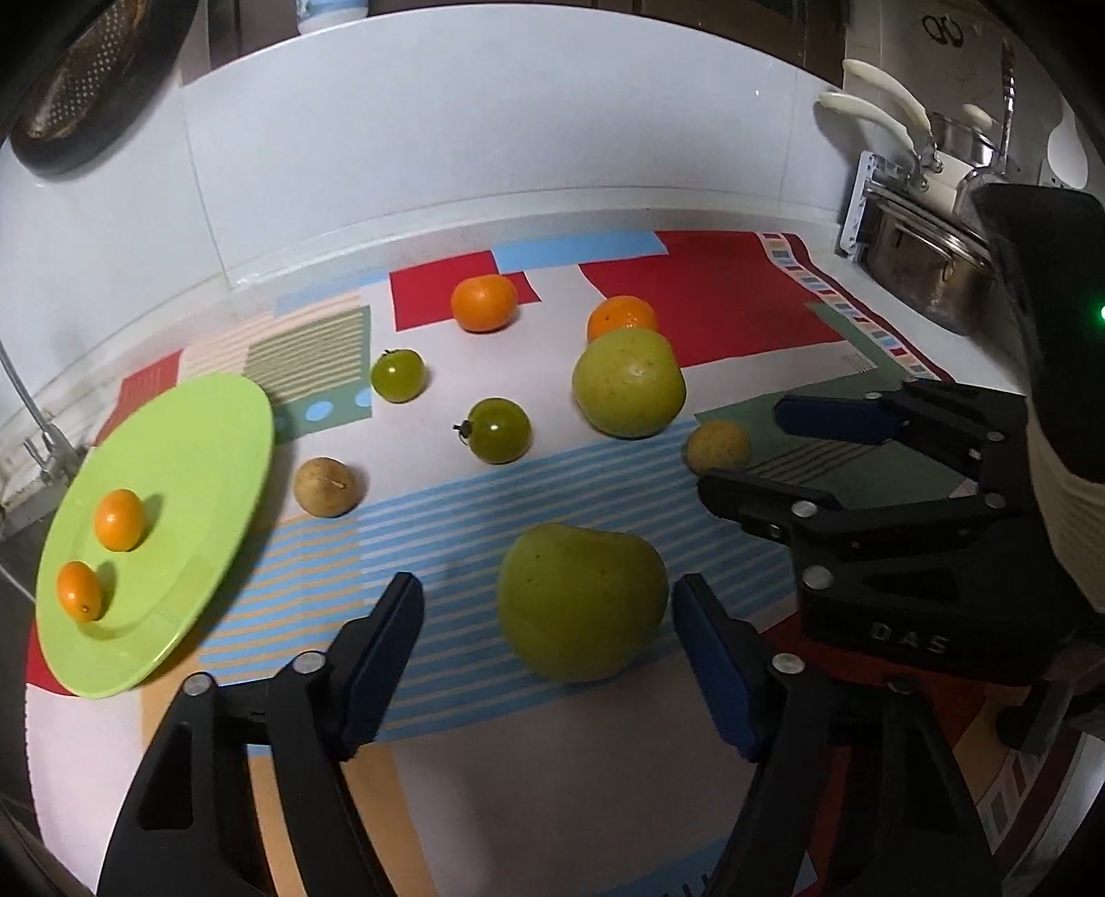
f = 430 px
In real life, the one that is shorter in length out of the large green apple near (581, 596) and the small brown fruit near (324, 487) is the small brown fruit.
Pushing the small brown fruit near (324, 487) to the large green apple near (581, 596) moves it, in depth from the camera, closer
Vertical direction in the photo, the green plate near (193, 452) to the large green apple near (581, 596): down.
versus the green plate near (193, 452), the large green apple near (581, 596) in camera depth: closer
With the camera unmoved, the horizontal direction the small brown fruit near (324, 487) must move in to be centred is right.
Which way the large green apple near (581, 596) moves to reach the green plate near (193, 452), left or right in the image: left.
